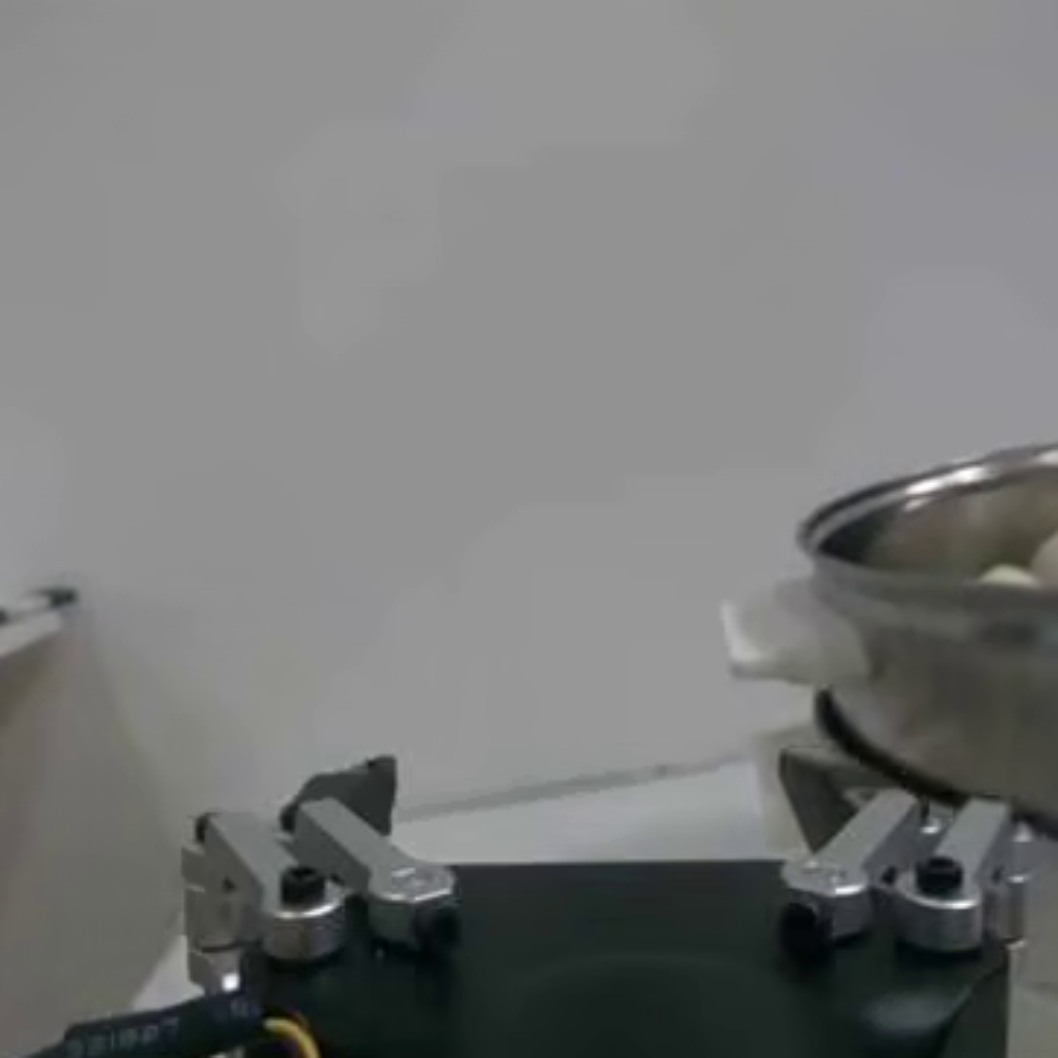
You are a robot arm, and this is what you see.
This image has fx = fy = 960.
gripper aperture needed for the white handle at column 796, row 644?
4.2 centimeters
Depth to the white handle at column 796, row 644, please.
33.1 centimeters
